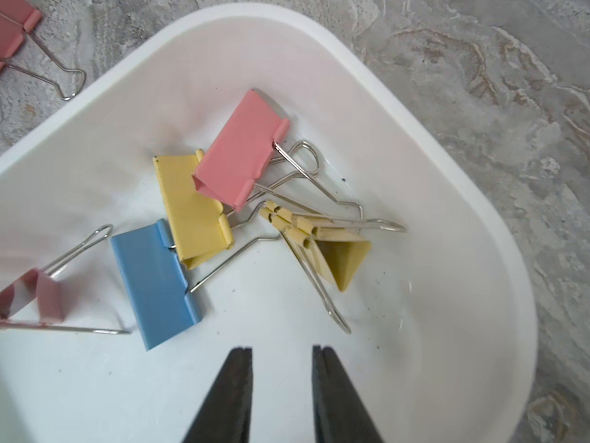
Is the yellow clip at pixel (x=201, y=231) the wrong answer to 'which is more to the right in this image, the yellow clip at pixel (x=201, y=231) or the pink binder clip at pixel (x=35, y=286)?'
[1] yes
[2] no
[2]
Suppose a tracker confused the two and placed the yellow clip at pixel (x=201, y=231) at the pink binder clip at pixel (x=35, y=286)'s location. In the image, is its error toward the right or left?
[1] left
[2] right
[1]
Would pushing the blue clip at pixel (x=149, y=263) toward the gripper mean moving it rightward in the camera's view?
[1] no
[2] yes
[2]
